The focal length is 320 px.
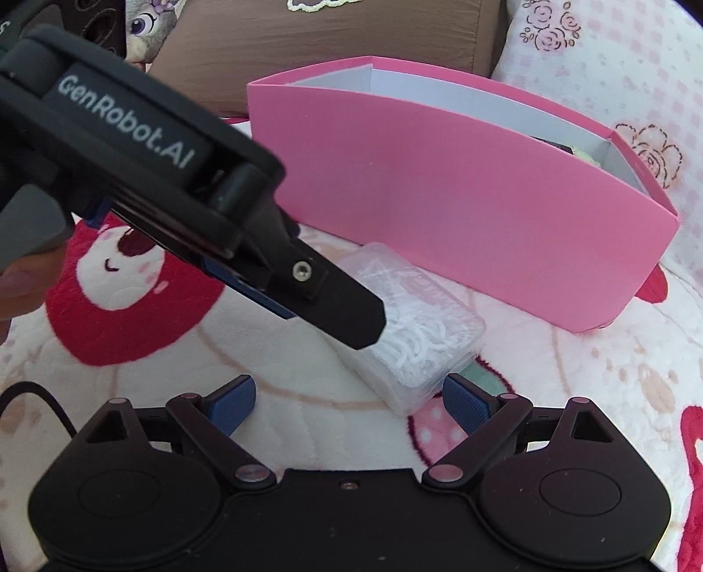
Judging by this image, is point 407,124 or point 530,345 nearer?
point 407,124

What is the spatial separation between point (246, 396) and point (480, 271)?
0.512 ft

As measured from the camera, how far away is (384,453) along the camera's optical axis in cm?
13.8

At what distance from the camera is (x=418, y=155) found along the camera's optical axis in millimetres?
164

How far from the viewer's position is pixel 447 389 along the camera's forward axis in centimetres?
12.7

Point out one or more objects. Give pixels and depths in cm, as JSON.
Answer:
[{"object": "pink box", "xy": [439, 211], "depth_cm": 18.3}, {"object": "brown cushion", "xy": [330, 39], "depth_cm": 30.3}, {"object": "case", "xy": [421, 317], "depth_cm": 15.4}]

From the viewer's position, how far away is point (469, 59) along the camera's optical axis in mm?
271

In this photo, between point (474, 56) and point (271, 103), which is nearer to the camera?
point (271, 103)

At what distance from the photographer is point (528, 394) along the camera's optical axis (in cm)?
15.7

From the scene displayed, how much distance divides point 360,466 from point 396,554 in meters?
0.103

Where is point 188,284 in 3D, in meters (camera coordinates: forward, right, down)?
(0.204, -0.109, -0.014)

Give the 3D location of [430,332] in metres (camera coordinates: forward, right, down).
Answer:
(0.147, 0.038, 0.013)

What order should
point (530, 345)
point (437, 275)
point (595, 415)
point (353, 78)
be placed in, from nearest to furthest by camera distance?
point (595, 415)
point (530, 345)
point (437, 275)
point (353, 78)

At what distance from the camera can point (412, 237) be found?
0.680 feet

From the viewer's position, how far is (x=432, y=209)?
185 millimetres

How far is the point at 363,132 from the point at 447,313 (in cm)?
11.2

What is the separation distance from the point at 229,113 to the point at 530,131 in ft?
1.396

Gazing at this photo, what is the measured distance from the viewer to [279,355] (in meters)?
0.173
